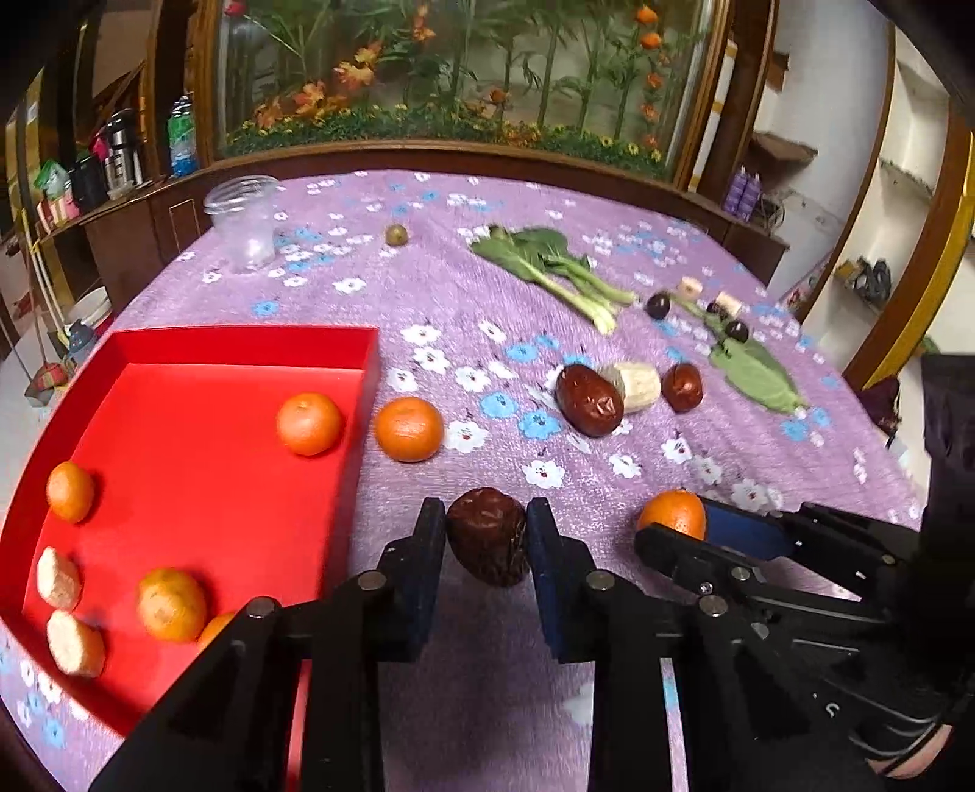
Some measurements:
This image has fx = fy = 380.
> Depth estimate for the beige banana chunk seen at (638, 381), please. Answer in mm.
210 millimetres
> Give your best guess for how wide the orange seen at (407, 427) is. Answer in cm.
3.3 centimetres
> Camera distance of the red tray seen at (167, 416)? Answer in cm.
17.4 centimetres
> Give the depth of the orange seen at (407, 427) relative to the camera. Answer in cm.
17.1 centimetres
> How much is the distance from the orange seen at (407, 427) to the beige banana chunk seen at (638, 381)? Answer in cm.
13.5 centimetres
